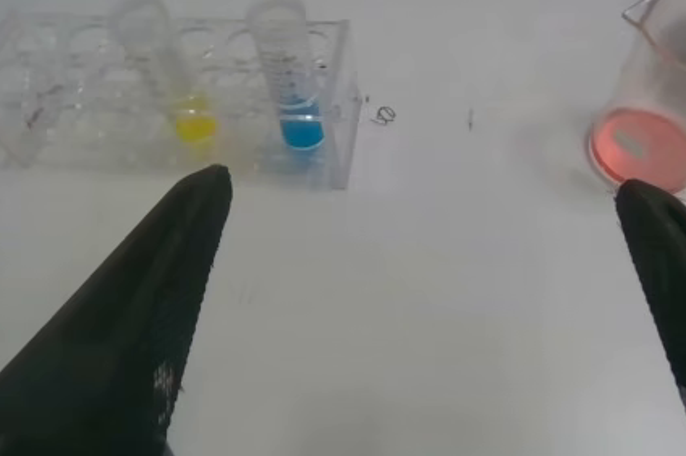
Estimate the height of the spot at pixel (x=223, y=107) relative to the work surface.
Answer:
It's 0.048 m up.
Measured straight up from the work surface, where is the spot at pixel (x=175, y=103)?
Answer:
Its height is 0.066 m.
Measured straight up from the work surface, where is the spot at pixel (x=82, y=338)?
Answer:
Its height is 0.221 m.
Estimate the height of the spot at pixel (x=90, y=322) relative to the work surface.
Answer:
It's 0.220 m up.
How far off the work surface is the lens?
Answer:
It's 0.291 m up.
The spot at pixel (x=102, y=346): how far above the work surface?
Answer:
It's 0.221 m up.
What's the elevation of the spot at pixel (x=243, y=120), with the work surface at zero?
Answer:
Its height is 0.037 m.
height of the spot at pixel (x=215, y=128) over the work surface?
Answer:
Its height is 0.039 m.
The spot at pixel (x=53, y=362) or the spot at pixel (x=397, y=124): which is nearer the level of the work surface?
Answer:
It's the spot at pixel (x=397, y=124).
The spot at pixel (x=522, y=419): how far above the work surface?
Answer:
It's 0.000 m up.
